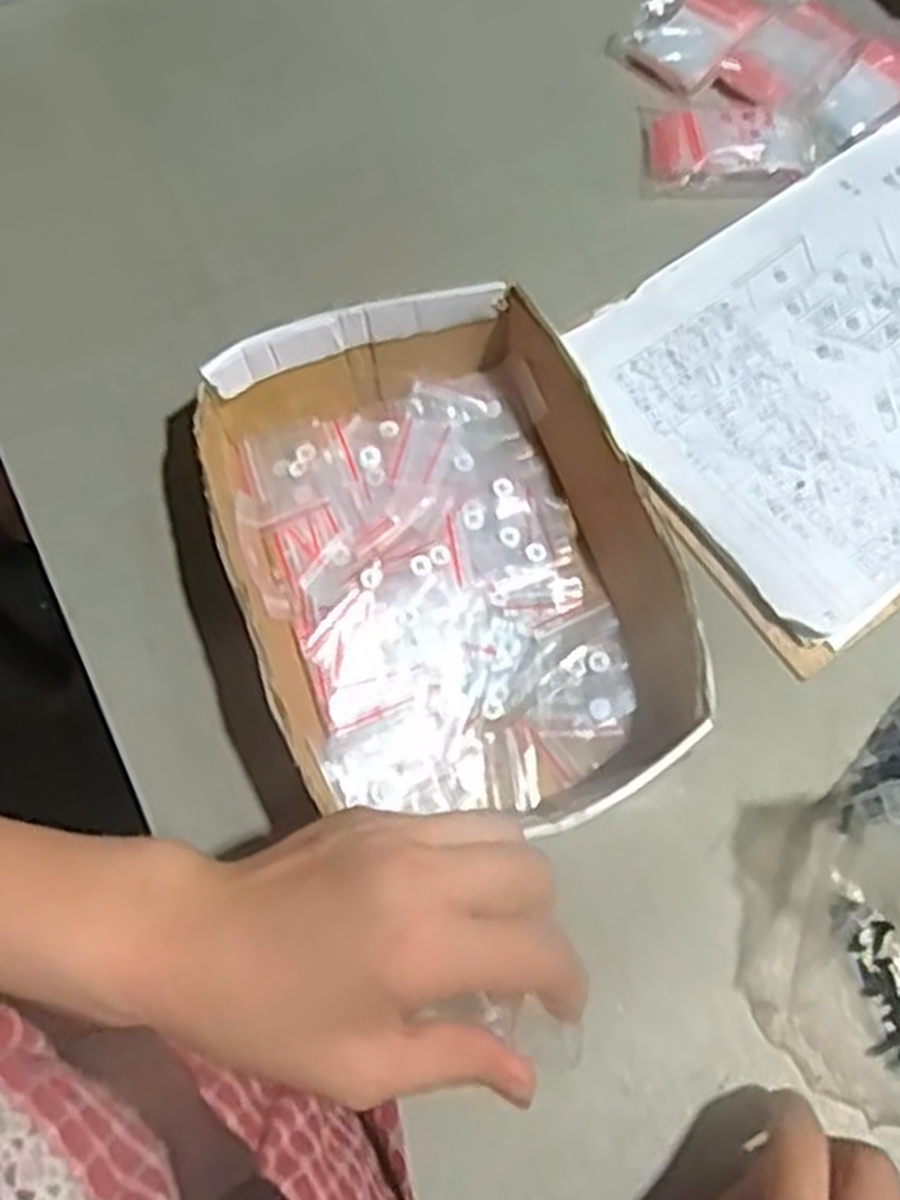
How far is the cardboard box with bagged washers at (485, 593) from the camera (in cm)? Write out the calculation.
Edges: (362, 305), (545, 836)
Physical span ≈ 25.9 cm
Apparent span = √((545 − 362)² + (836 − 305)²) = 562 px
Focal length ≈ 1050 px
Depth = focal length × physical span / apparent span = 1050 × 25.9 / 562 = 48.4 cm
